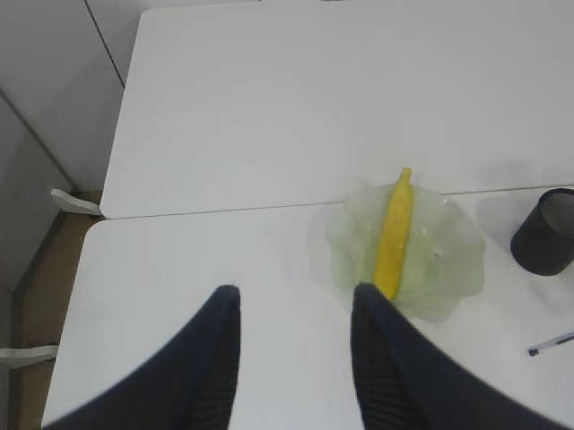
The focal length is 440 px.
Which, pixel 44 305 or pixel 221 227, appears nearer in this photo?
pixel 221 227

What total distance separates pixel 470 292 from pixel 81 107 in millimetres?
1189

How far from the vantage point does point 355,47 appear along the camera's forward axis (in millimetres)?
949

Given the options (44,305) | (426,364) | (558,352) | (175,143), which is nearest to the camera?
(426,364)

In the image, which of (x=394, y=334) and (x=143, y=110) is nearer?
(x=394, y=334)

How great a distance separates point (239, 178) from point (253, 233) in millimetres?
114

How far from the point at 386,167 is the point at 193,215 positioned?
1.096 ft

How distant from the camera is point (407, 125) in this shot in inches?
31.92

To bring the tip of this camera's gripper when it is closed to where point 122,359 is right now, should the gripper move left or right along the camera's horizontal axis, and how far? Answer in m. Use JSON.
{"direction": "left", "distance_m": 0.221}

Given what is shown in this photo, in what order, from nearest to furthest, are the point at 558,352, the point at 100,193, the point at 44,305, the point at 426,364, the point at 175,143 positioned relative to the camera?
the point at 426,364 → the point at 558,352 → the point at 175,143 → the point at 44,305 → the point at 100,193

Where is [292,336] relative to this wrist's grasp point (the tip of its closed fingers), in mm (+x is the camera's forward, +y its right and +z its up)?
(476, 5, -152)

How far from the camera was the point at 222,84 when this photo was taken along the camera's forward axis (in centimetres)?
90.1

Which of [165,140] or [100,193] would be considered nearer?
[165,140]

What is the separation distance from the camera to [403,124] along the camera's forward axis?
0.813 m

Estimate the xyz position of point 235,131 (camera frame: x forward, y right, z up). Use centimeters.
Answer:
(82.4, -9.8, 12.9)

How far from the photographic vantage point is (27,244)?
1.410 meters

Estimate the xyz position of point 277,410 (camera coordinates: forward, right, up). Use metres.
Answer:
(0.544, -0.012, -0.258)

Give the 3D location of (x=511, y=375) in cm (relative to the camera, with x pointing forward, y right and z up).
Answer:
(55.9, 28.1, -22.1)

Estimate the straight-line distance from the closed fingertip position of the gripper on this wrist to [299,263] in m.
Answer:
0.542

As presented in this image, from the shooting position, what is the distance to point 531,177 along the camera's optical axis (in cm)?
73.0

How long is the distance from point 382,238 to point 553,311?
24.5cm

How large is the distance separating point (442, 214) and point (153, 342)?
448 millimetres

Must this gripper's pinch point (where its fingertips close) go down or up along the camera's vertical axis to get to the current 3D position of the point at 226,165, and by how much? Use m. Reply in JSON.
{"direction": "up", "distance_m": 0.093}

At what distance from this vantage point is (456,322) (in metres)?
0.601

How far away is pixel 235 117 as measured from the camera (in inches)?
33.23

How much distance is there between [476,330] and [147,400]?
609mm

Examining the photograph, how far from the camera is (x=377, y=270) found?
610 millimetres
